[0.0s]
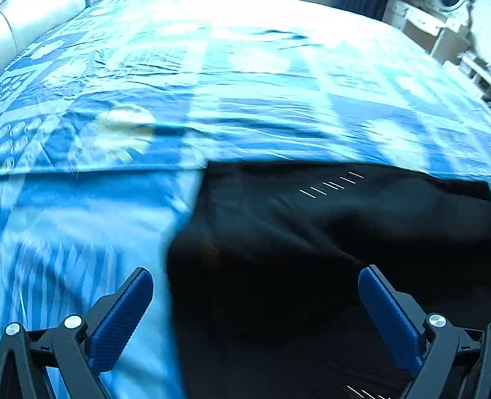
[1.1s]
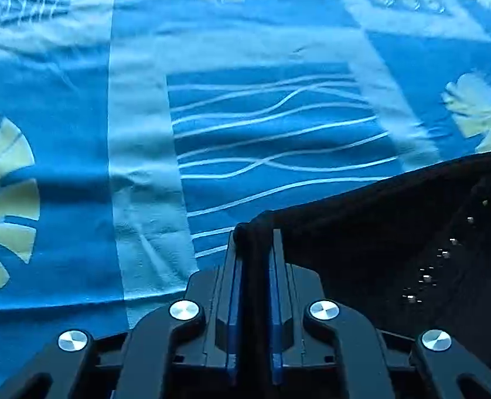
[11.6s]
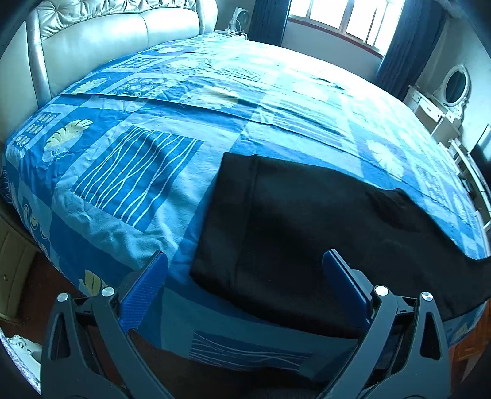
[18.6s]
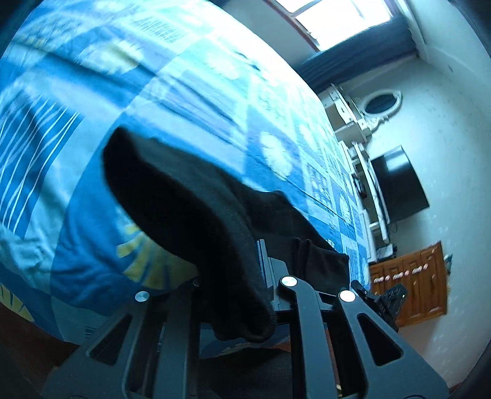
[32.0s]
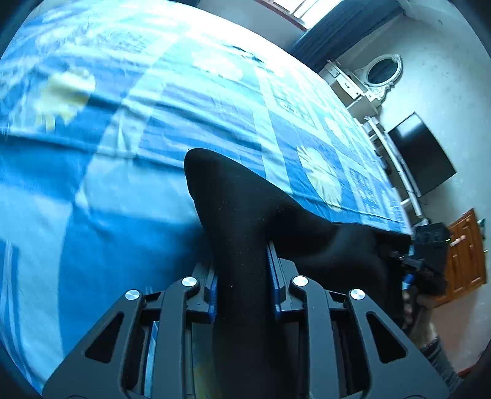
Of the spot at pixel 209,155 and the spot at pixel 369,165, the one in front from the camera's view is the spot at pixel 209,155.
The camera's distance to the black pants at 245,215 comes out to 4 inches.
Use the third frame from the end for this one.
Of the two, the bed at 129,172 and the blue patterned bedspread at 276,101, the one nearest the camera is the bed.
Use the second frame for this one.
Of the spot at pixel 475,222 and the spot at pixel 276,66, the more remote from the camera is the spot at pixel 276,66.
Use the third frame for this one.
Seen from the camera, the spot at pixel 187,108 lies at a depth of 12 inches.
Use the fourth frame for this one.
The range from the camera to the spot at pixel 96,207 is 6 inches.
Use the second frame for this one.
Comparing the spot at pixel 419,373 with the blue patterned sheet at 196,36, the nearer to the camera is the spot at pixel 419,373.
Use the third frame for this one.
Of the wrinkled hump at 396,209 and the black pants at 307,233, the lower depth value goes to the black pants.
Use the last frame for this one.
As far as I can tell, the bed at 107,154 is 5 inches from the camera.
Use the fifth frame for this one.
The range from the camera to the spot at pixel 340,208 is 12 inches.
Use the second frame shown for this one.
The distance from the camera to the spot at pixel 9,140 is 7 inches.
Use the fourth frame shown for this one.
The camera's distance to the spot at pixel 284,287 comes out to 3 inches.
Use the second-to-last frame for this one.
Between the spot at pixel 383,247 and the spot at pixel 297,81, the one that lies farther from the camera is the spot at pixel 383,247.
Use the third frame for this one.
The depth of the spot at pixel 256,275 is 6 inches.
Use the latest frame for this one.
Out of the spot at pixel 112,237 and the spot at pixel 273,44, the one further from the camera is the spot at pixel 273,44.
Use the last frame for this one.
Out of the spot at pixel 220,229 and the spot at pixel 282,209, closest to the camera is the spot at pixel 220,229.
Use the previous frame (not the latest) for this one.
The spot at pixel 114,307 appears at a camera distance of 5 inches.
